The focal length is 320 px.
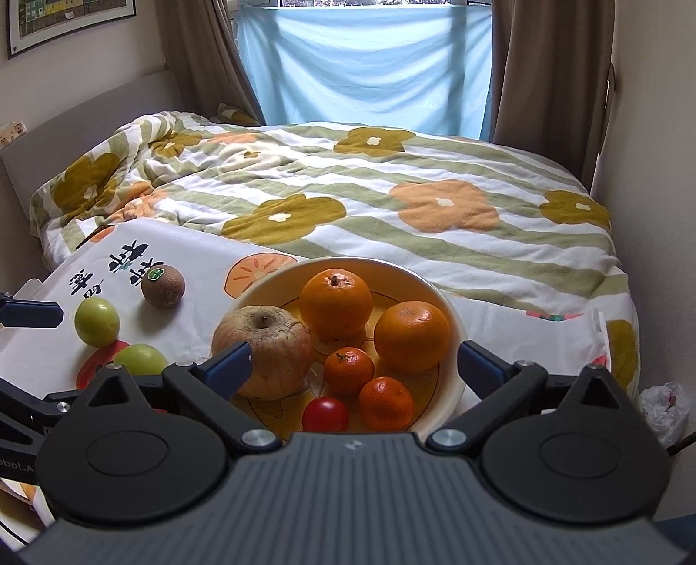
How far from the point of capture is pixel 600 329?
0.228 m

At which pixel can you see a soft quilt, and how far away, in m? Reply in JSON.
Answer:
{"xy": [392, 209], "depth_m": 0.771}

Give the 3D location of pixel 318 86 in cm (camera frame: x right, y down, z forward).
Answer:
(-16.7, -91.5, 145.6)

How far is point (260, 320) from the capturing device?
218 mm

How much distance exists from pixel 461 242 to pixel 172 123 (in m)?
1.383

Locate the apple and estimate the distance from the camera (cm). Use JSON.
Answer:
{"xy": [263, 351], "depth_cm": 19.3}

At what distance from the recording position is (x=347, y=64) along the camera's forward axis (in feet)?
4.414

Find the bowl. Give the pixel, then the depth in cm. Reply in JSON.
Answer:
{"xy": [452, 313], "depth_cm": 24.9}

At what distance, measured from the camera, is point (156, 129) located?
1.053m

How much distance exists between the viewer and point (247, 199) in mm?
884

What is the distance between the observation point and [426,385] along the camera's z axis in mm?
231

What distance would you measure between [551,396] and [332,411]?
0.497 ft

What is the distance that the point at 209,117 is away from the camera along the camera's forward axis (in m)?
1.638

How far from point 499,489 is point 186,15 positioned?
6.680 feet

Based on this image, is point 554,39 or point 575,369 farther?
point 554,39

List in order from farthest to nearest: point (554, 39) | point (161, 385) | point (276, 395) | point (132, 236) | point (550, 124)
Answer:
point (550, 124), point (554, 39), point (132, 236), point (276, 395), point (161, 385)

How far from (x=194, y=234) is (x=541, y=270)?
2.069 ft

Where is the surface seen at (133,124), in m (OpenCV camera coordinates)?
(-0.822, -0.537, 0.929)

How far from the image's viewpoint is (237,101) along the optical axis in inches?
62.09

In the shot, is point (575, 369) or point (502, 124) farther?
point (502, 124)
